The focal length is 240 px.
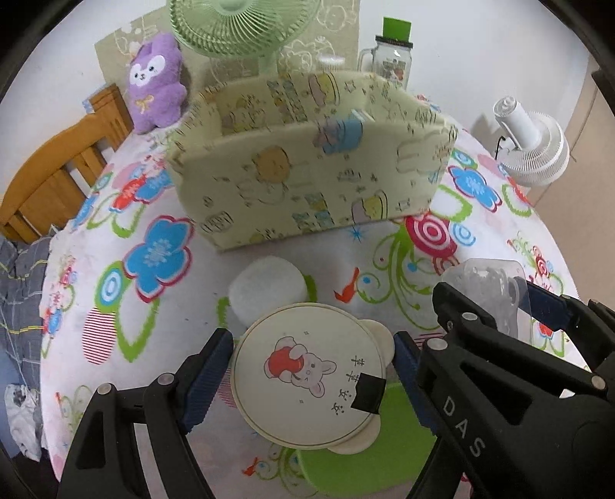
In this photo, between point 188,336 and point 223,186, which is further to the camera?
point 188,336

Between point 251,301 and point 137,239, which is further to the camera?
point 137,239

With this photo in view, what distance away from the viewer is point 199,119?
15.3 cm

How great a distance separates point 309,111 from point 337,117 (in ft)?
0.109

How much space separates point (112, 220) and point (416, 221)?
35.2 centimetres

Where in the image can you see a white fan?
(530, 149)

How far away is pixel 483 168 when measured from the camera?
0.850 feet

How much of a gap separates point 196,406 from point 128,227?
24.1 centimetres

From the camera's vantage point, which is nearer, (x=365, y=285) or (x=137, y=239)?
(x=365, y=285)

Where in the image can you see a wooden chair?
(57,180)

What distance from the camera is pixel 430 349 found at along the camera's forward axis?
0.065 meters

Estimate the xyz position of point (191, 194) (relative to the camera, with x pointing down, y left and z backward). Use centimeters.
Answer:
(-4.4, 7.0, -12.3)

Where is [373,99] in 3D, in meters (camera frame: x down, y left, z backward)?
(-0.187, -0.070, -0.205)

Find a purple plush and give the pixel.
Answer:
[155, 82]

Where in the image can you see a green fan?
(238, 27)

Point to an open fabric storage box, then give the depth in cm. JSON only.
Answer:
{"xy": [307, 184], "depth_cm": 14.1}

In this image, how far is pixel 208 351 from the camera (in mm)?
88

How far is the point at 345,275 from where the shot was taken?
17.6 cm

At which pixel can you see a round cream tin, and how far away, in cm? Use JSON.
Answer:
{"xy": [307, 372], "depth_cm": 10.0}

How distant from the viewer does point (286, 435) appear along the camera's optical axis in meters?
0.084

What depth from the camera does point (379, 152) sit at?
12.7 centimetres

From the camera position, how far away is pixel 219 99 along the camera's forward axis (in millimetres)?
186

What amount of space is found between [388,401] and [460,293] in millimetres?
80
